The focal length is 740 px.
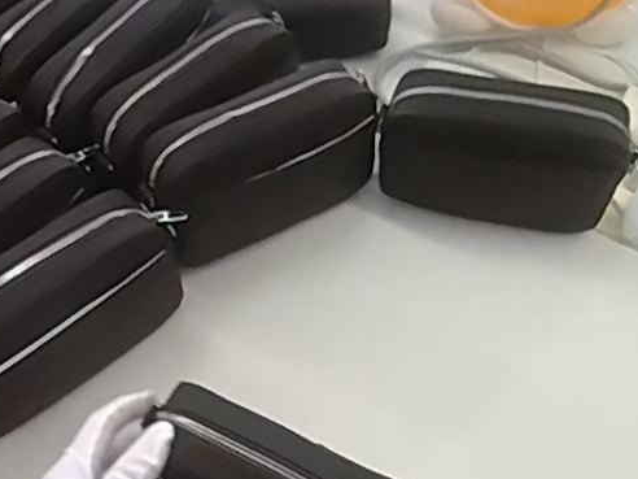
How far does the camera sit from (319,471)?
432 millimetres

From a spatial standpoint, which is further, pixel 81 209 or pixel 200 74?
pixel 200 74

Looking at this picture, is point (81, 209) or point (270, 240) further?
point (270, 240)

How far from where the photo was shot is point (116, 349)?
577mm

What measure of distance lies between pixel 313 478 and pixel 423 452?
0.171 m

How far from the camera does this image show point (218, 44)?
1.977 feet

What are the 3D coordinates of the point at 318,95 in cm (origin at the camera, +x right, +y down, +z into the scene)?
(-0.1, -11.2, 57.9)

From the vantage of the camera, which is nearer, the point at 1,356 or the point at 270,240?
the point at 1,356

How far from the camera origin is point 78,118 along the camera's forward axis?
1.948 ft

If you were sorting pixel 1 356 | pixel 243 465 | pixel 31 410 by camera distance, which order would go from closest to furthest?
pixel 243 465 → pixel 1 356 → pixel 31 410

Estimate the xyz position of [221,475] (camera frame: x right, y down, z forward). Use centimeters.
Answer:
(-5.6, 13.5, 42.6)

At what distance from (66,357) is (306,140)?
240 mm

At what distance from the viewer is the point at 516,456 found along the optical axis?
1.857 ft

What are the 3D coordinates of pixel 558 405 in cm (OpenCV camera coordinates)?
(18.5, 12.9, 58.0)

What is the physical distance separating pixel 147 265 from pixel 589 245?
371 mm

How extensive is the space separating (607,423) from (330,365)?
0.715 ft

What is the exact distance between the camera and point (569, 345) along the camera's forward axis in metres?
0.600

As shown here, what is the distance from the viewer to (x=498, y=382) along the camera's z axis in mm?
598

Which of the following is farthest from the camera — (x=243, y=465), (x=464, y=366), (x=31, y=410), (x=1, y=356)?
(x=464, y=366)

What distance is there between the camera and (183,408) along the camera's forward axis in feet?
1.496

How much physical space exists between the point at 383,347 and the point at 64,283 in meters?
0.265

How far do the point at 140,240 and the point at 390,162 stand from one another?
9.04 inches
